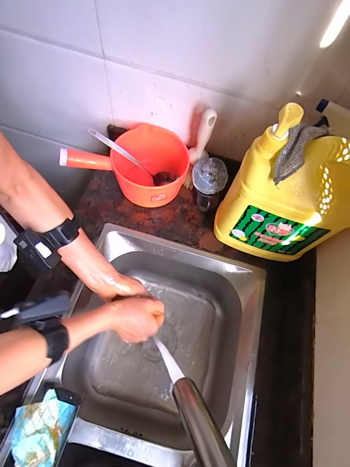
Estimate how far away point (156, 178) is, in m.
0.572
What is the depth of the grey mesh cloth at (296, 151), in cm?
35.1
